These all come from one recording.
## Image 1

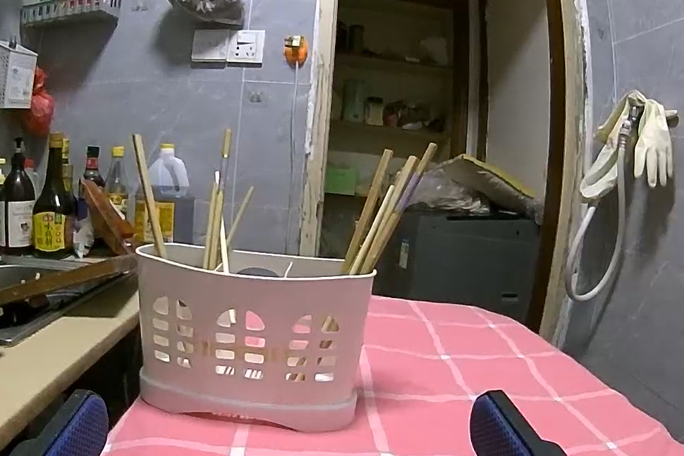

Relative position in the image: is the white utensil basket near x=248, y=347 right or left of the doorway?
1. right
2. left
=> 2.
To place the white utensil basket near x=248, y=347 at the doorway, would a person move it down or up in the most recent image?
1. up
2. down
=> 1.
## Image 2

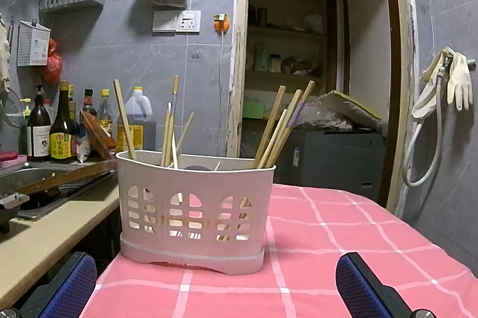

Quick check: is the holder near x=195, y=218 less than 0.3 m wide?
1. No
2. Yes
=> 2.
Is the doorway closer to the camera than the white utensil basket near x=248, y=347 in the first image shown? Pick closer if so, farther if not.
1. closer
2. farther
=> 2.
